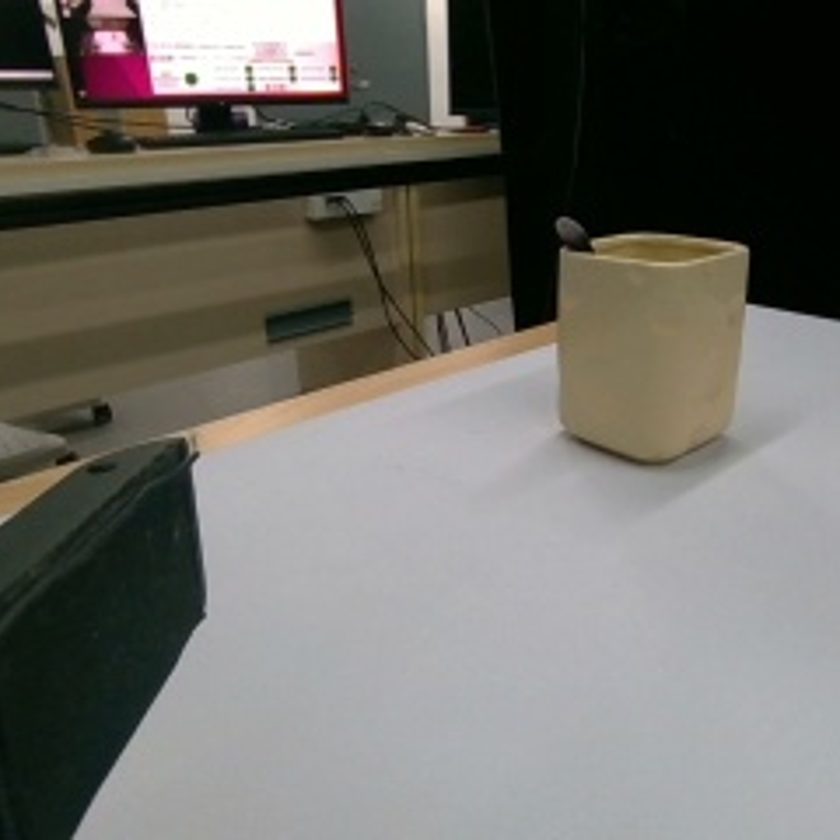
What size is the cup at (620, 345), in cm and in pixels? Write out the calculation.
Real size: about 9.8 cm
Endpoints: (556, 342), (738, 352)
Size in pixels = sqrt((738 - 556)^2 + (352 - 342)^2) = 182 px
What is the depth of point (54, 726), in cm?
6.5
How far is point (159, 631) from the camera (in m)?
0.084
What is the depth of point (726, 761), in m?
0.226
